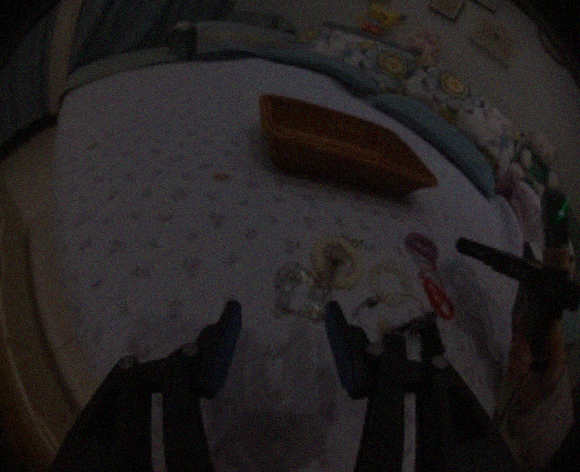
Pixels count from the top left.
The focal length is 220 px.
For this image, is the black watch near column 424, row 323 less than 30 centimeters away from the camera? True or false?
True.
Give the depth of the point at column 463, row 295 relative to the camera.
23.2 centimeters.
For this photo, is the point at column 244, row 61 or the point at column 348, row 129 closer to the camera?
The point at column 348, row 129.
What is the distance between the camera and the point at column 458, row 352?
17.0 centimeters.
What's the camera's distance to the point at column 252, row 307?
15.7 centimeters.
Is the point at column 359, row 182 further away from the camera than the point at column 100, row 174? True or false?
True.
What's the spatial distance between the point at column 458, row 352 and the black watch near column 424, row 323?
10.2 centimeters.
